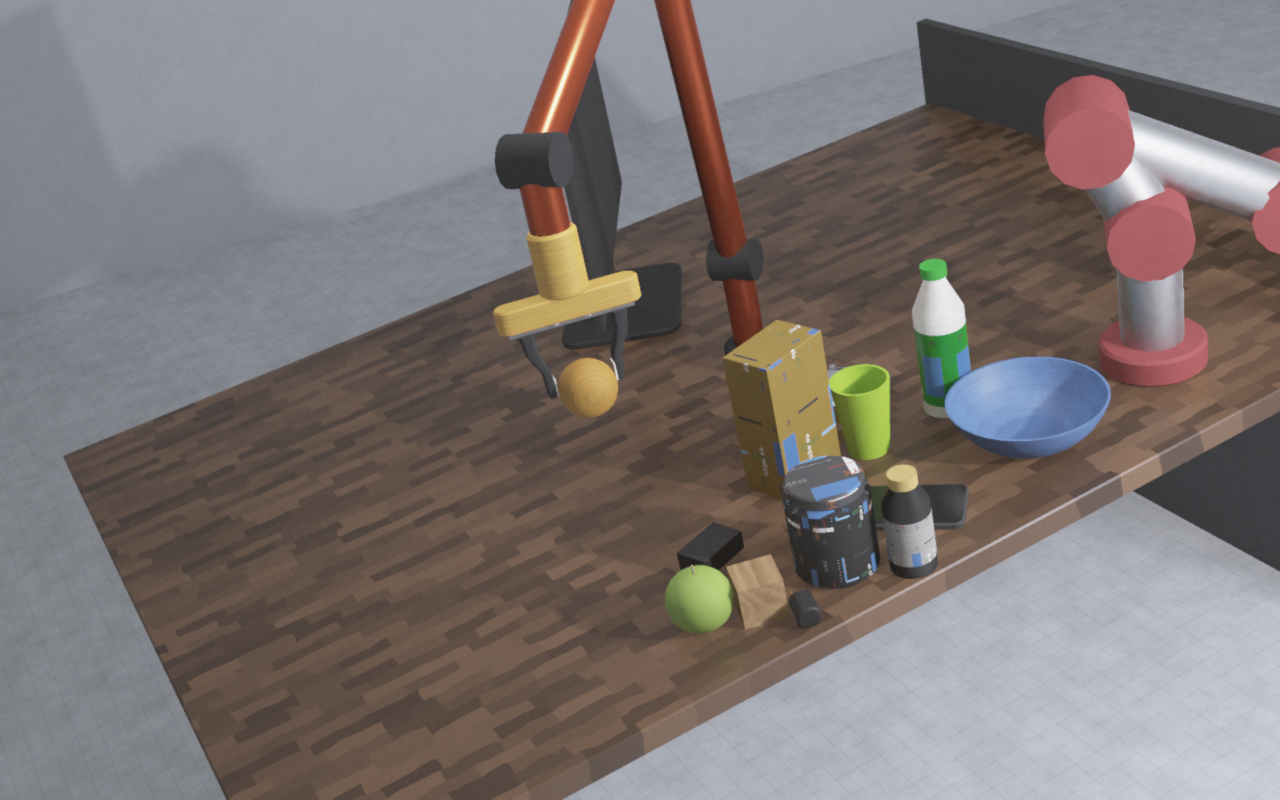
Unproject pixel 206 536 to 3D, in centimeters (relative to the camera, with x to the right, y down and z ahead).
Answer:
(-54.0, 17.0, 196.6)

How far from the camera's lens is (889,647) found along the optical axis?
246.1 centimetres

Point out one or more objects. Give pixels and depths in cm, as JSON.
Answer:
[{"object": "box", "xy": [780, 403], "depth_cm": 172.2}]

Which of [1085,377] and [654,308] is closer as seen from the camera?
[1085,377]

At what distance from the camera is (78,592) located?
307.3 cm

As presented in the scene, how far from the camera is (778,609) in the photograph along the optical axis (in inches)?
62.76

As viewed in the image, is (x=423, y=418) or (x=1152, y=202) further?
(x=423, y=418)

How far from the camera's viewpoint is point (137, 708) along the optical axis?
8.889ft

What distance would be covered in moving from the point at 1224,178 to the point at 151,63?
10.695 ft

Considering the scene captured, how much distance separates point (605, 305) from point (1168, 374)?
2.274 feet

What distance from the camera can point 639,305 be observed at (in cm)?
226.6

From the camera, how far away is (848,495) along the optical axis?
1573mm

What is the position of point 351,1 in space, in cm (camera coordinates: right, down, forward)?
(-79.4, -109.6, 434.6)

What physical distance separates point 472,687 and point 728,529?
0.325 meters

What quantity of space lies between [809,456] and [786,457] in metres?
0.042

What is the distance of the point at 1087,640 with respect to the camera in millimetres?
2385

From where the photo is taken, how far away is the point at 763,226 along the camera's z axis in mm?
2442

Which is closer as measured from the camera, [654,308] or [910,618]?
[654,308]
